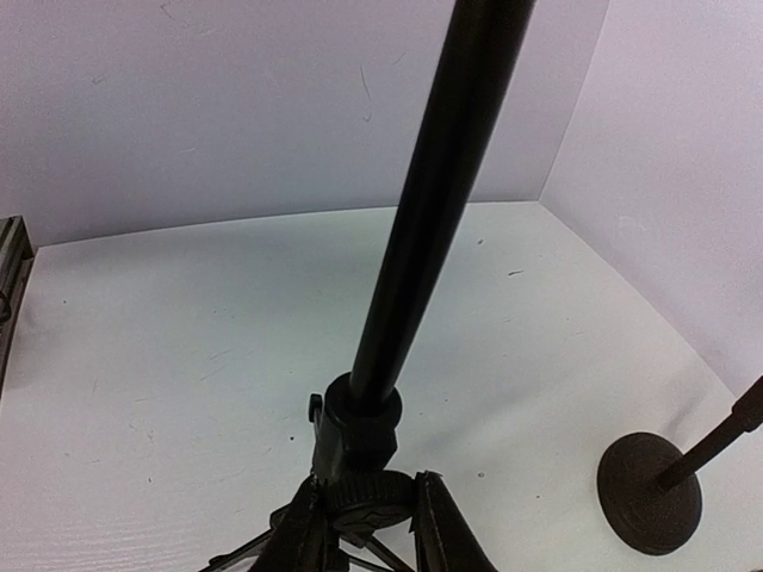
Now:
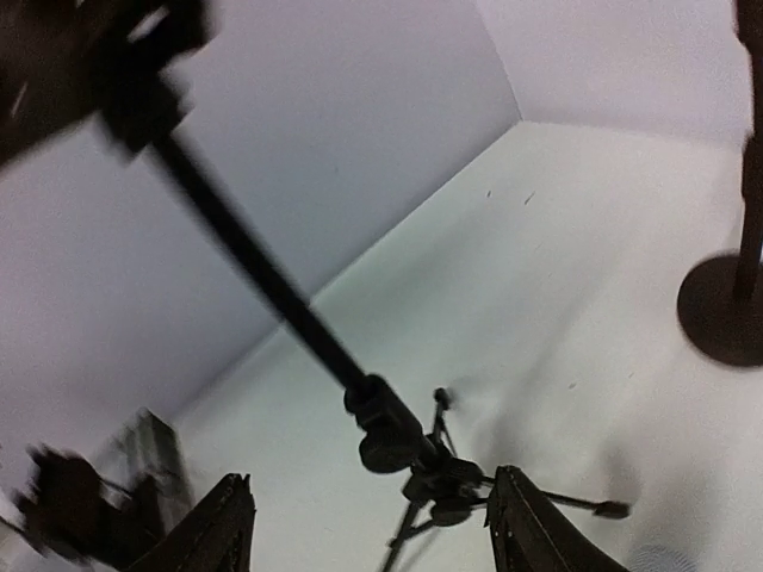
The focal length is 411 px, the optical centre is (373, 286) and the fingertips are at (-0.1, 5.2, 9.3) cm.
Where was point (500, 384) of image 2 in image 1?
[409, 431]
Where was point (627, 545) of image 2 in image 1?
out of view
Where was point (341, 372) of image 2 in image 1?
[374, 379]
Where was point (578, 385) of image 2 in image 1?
[487, 477]
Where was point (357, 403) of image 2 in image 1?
[351, 412]
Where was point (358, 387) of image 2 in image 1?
[371, 399]
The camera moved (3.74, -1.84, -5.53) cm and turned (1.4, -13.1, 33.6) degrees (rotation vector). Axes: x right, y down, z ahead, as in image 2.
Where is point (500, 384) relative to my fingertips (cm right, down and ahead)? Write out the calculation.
Match in image 1: (409, 431)
Lens distortion: small
With the camera's turn undone = (409, 431) rotated by (-1.4, 13.1, -33.6) degrees = (588, 376)
Shift in x = 588 - 500 = 88 px
Pixels from centre = 588 - 373 = 215 px
Depth = (focal length * move right - pixels from centre * move ahead) / shift = (411 * 3.74 - 215 * (-5.53)) / 88 = (1537.14 - (-1188.95)) / 88 = 2726.09 / 88 = 31.0 cm
Right of the camera: about 10.1 cm
Down from the camera: about 7.8 cm
Offset = (right, down, depth) - fingertips = (10.1, 7.8, 31.0) - (-0.1, 5.2, 9.3) = (10.2, 2.6, 21.7) cm
Would closing now pinch that exact spot? no
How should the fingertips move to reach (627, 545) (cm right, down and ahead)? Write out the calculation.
Match in image 1: out of view, so can't triangulate
Depth: about 18.3 cm
Right of the camera: about 15.6 cm
Down from the camera: about 15.8 cm
Offset = (right, down, depth) - fingertips = (15.6, 15.8, 18.3) - (-0.1, 5.2, 9.3) = (15.7, 10.6, 9.0) cm
Would closing now pinch that exact spot? no
